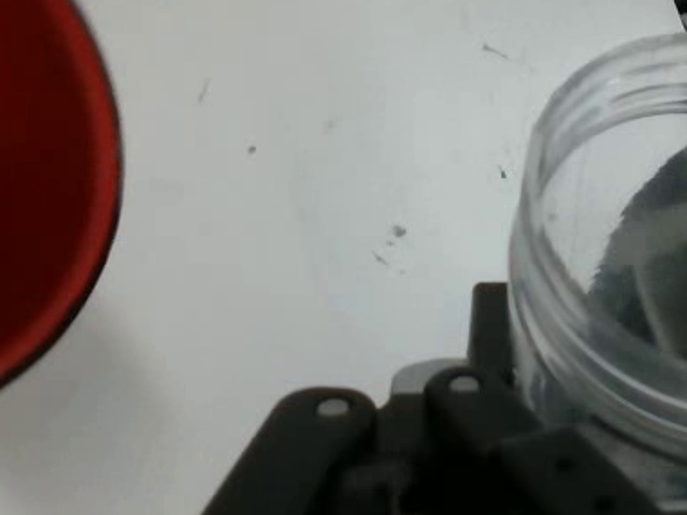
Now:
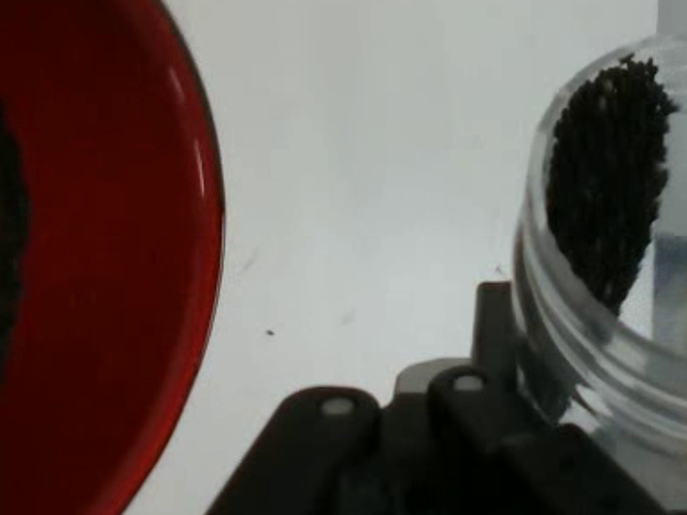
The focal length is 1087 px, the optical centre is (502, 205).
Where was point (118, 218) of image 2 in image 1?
[8, 54]
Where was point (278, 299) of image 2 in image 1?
[251, 116]
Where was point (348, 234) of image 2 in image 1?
[303, 45]
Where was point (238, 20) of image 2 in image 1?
out of view
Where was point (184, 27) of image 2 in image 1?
out of view
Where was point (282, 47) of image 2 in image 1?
out of view
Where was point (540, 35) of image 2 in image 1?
out of view
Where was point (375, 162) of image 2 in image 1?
out of view
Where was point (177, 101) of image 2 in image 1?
out of view
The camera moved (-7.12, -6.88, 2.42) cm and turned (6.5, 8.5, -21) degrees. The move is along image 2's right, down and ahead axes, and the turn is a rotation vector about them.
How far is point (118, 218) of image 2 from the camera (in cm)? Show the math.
Match in image 1: (8, 54)
Lens distortion: small
With the camera's turn undone = (8, 54) rotated by (-6.5, -8.5, 21) degrees = (-114, -38)
Parallax in y = -38 − 218 = -256 px
Pixels from centre = -38 − 205 = -243 px
Depth = (focal length × move down − pixels from centre × move ahead) / parallax = (1087 × (-6.88) − (-243) × 2.42) / (-256) = (-7478.56 − (-588.06)) / (-256) = -6890.5 / (-256) = 26.9 cm
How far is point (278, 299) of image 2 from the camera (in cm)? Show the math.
Match in image 1: (251, 116)
Lens distortion: small
With the camera's turn undone = (251, 116) rotated by (-6.5, -8.5, 21) degrees = (109, 119)
Parallax in y = 119 − 299 = -180 px
Pixels from centre = 119 − 205 = -86 px
Depth = (focal length × move down − pixels from centre × move ahead) / parallax = (1087 × (-6.88) − (-86) × 2.42) / (-180) = (-7478.56 − (-208.12)) / (-180) = -7270.44 / (-180) = 40.4 cm
